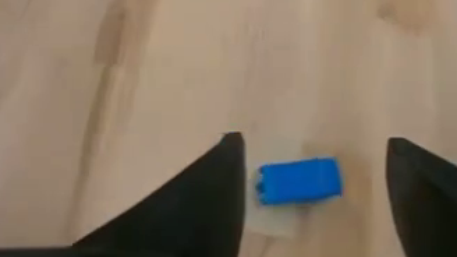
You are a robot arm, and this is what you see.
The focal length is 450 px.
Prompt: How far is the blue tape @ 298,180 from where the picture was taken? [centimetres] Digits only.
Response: 22.8

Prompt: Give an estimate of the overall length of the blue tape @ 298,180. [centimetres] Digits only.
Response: 4.7

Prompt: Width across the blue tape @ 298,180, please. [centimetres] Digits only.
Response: 2.1

